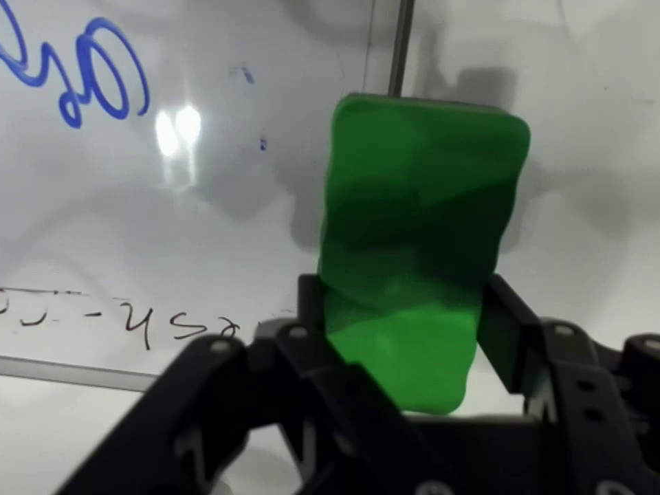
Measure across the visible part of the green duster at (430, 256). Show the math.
True size ≈ 5.3 cm
Opposite edges: (321, 243), (496, 264)
Size in pixels = √((496 − 321)² + (264 − 243)²) = 176 px
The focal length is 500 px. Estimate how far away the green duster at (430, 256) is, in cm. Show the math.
Depth = focal length × true size / size in pixels = 500 × 5.3 / 176 = 15.1 cm
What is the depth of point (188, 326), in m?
0.282
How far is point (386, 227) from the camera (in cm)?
15.0
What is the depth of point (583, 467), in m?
0.074
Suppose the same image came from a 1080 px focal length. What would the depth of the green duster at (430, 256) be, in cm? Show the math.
Depth = focal length × true size / size in pixels = 1080 × 5.3 / 176 = 32.5 cm
